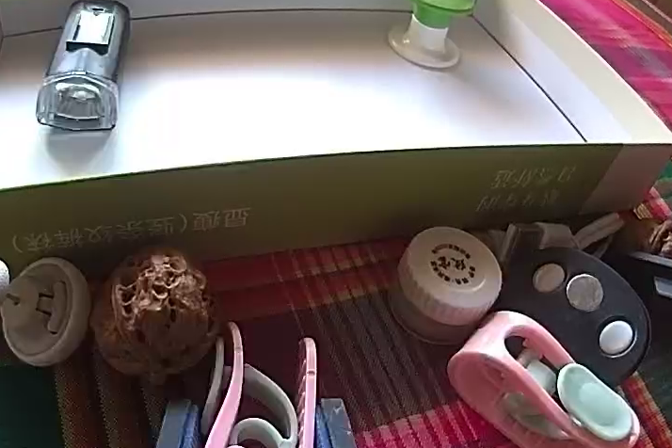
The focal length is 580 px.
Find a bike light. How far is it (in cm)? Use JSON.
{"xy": [84, 64], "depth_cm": 17.7}
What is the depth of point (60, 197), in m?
0.13
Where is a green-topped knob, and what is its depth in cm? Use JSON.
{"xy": [431, 22], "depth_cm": 22.3}
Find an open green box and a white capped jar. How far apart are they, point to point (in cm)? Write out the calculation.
Open green box: pixel (253, 196), depth ≈ 13.9 cm
White capped jar: pixel (445, 280), depth ≈ 13.9 cm
Gap across the image ≈ 5.2 cm
Depth gap = 13.9 − 13.9 = 0.0 cm
Total distance = √(gap across the image² + depth gap²) = √(5.2² + 0.0²) = 5.2 cm
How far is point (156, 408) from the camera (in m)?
0.13
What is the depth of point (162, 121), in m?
0.19
